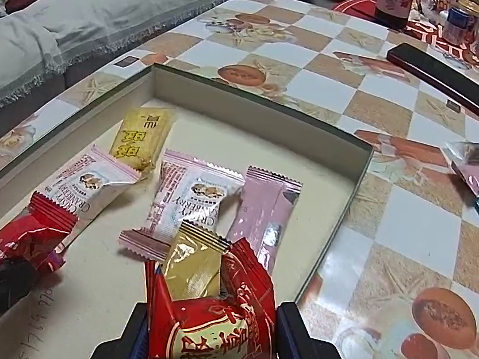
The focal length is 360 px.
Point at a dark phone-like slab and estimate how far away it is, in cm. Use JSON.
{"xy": [443, 75], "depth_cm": 36.6}
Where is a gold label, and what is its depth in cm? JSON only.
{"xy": [213, 337], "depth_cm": 9.3}
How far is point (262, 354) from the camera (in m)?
0.101
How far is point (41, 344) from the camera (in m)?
0.172
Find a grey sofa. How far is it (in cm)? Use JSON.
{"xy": [98, 0], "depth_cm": 88.5}
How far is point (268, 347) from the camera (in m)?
0.102
